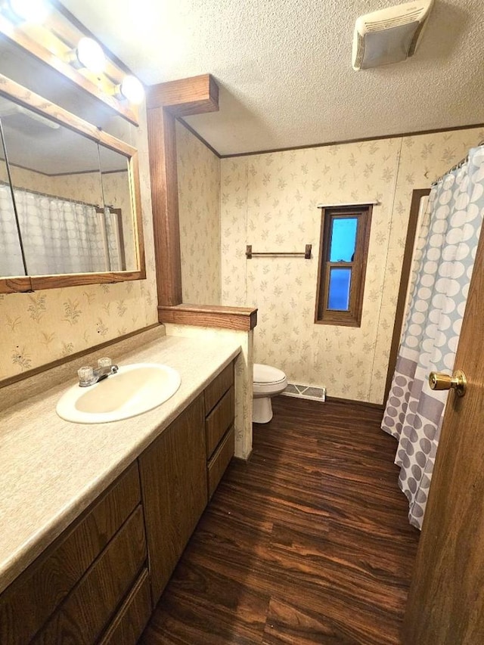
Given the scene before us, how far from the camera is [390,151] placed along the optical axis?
1981 millimetres

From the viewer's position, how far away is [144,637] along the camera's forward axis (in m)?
0.95

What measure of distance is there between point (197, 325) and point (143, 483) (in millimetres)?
916

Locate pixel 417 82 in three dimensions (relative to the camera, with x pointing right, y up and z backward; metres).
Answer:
(0.92, 1.25, -1.39)

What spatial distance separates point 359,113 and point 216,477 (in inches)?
91.1

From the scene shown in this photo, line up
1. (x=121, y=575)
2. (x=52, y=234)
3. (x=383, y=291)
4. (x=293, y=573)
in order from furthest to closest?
(x=383, y=291)
(x=293, y=573)
(x=52, y=234)
(x=121, y=575)

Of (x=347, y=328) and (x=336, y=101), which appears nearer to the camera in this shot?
(x=336, y=101)

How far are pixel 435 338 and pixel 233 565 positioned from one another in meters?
1.45

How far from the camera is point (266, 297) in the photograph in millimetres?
2512

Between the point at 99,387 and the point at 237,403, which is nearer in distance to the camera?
the point at 99,387

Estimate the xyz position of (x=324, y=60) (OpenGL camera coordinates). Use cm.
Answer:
(38, 123, -124)

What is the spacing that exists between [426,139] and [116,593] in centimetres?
289

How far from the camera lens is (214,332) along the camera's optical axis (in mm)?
1549

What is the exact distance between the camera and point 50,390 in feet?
3.30

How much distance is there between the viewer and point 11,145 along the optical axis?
0.82m

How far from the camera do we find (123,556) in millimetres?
741

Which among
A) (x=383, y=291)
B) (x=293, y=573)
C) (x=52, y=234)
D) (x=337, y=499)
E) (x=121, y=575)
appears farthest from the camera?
(x=383, y=291)

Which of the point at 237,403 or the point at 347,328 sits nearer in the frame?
the point at 237,403

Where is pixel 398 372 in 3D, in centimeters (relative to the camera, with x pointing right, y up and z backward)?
(111, -35, -189)

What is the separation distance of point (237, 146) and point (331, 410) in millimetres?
2351

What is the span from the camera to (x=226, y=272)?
259 centimetres

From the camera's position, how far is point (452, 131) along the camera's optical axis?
184 cm

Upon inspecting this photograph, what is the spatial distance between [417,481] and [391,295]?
1.34 metres
